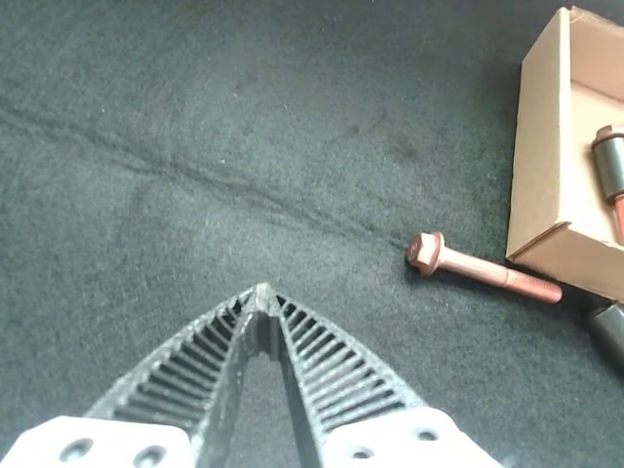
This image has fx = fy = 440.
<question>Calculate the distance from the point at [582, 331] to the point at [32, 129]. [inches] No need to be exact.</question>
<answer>10 inches</answer>
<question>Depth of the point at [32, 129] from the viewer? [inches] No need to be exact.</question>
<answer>7 inches</answer>
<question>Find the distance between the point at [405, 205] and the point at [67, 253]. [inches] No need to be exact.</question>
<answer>6 inches</answer>
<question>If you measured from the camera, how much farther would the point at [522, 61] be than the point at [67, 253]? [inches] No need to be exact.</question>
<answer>4 inches</answer>
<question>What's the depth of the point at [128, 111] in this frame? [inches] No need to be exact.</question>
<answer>8 inches</answer>
